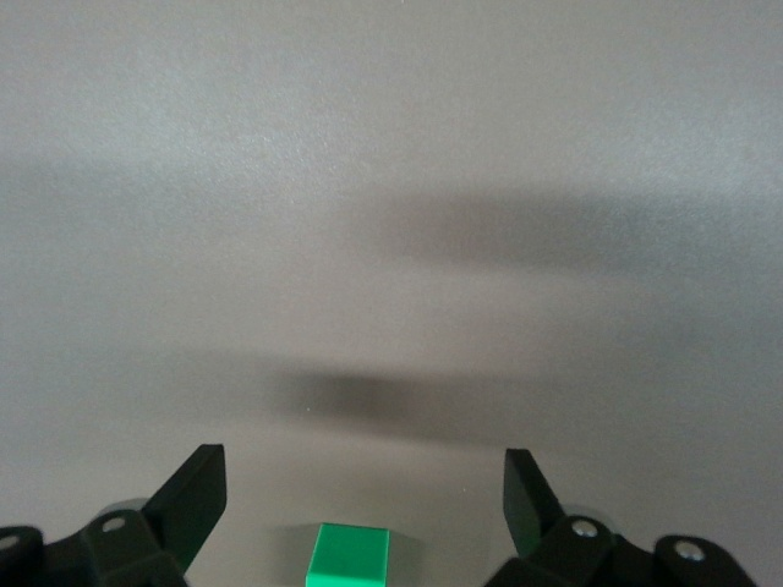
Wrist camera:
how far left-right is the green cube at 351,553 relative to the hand 0.4 inches left
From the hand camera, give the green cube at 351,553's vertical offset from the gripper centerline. 2.4 inches down
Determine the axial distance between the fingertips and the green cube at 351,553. 2.0 inches
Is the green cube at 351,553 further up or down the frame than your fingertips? down
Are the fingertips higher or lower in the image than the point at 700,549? higher
